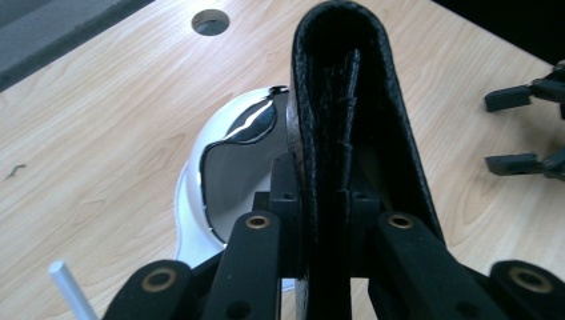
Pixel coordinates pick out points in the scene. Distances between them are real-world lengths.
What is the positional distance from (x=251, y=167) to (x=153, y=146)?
16.2 cm

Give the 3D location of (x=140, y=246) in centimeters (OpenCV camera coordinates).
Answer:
(-12.8, 7.7, 25.8)

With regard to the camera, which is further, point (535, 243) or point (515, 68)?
point (515, 68)

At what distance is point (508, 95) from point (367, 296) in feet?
0.86

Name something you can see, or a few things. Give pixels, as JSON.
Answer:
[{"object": "folded wallet", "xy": [347, 100]}]

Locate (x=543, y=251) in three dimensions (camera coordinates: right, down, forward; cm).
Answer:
(24.7, 8.6, 27.2)

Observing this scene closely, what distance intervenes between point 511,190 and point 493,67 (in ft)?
0.55

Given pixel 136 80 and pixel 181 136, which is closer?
pixel 181 136

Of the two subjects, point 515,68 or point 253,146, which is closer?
point 253,146

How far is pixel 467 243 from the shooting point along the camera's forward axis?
27.3cm

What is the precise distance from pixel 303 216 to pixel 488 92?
1.228ft

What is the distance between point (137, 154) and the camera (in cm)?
29.5

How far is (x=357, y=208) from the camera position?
0.08 metres

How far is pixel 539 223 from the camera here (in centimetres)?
28.4

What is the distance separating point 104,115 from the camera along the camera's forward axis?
0.31m

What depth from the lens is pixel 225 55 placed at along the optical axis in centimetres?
35.3

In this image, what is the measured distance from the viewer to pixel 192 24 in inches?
14.64

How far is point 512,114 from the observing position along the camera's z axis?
0.34 metres
